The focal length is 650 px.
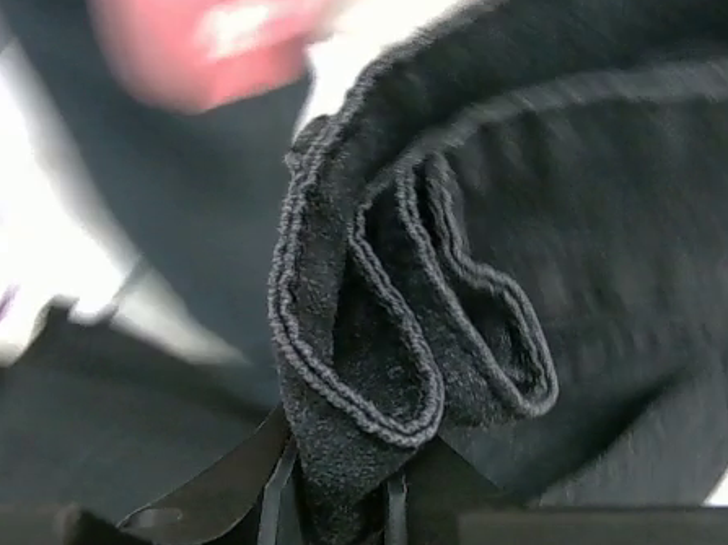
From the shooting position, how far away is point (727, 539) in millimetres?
31

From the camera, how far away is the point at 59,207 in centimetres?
66.6

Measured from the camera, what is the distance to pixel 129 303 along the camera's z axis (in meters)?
0.59

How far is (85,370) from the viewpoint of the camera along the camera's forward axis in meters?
0.54

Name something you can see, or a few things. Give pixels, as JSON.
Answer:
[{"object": "trousers", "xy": [359, 337]}]

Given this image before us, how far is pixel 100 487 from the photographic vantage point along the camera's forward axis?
46.4 cm

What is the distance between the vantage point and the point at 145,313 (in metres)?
0.59

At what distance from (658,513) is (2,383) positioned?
60.8cm

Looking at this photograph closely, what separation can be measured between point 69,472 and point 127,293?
0.18 metres

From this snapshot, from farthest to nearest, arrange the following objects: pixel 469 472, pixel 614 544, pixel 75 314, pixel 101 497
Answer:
pixel 75 314, pixel 101 497, pixel 469 472, pixel 614 544

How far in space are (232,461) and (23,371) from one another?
20.91 inches

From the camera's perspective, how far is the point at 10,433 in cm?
50.3

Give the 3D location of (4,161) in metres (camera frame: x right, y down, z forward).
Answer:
(-0.389, -0.119, 0.705)

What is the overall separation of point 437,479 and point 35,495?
0.48 metres

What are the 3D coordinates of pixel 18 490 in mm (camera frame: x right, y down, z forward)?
(-258, 163, 473)

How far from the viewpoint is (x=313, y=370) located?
9.0 centimetres

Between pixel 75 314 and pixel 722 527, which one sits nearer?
pixel 722 527

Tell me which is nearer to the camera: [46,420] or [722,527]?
[722,527]
